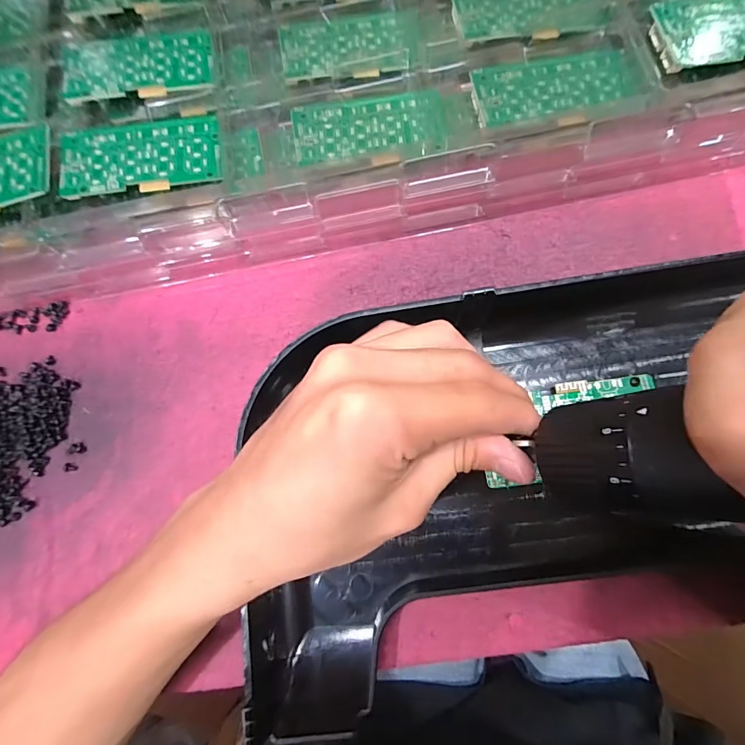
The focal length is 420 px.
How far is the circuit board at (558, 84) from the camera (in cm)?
25.3
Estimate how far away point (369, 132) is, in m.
0.25
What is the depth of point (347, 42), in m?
0.28
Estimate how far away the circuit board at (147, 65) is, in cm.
26.5
